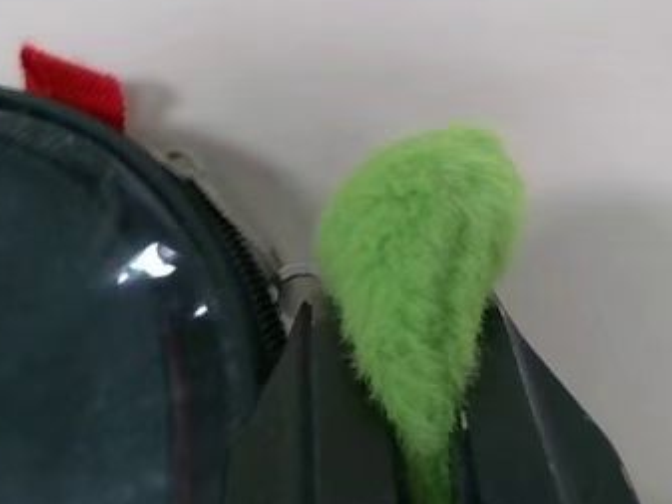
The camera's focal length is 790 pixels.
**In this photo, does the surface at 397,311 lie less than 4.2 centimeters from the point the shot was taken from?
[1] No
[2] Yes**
[1] No

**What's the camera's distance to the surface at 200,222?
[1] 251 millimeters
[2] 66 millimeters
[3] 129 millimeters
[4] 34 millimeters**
[3] 129 millimeters

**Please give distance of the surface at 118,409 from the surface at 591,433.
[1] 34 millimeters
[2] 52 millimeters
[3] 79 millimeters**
[3] 79 millimeters

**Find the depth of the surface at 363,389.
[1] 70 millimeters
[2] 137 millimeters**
[1] 70 millimeters

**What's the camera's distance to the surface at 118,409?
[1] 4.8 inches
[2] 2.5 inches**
[1] 4.8 inches

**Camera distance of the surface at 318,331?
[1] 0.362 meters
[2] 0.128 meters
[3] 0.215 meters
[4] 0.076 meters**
[4] 0.076 meters

